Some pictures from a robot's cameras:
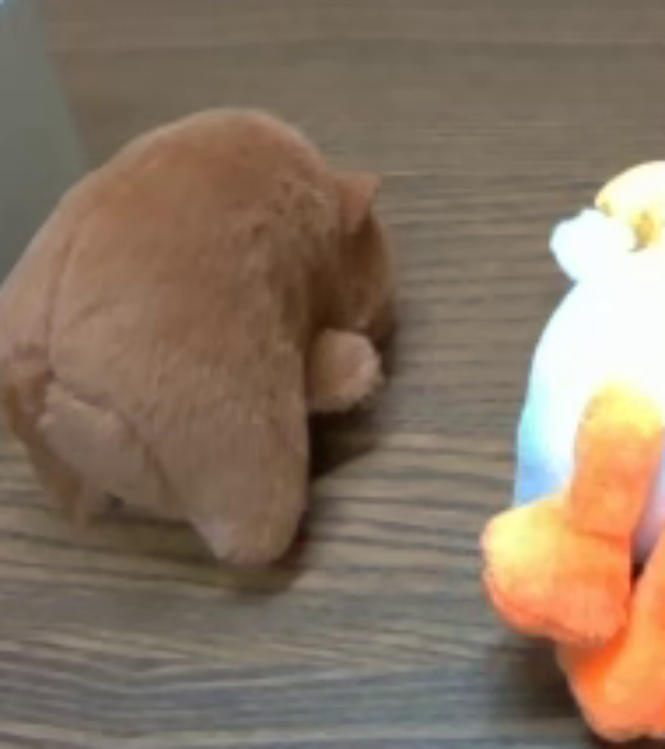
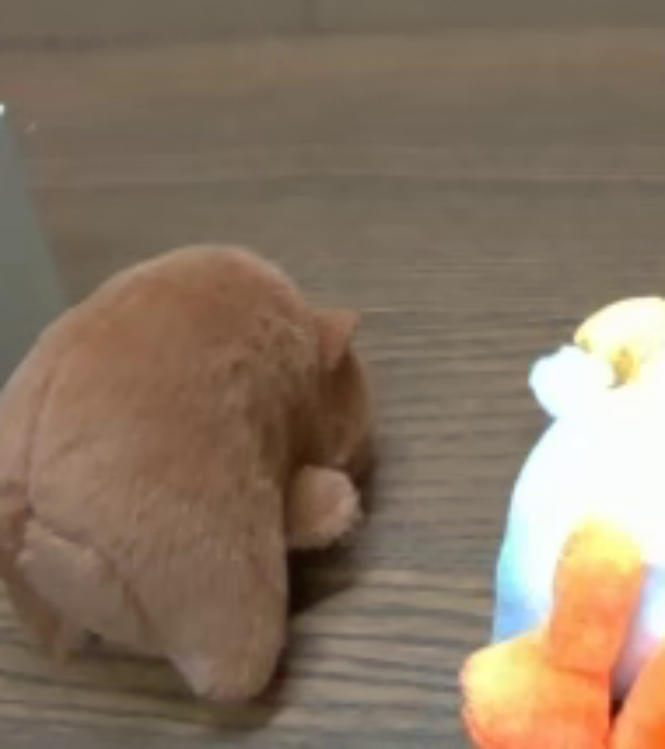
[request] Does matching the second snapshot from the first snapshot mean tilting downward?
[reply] no
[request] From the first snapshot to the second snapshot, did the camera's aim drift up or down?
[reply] up
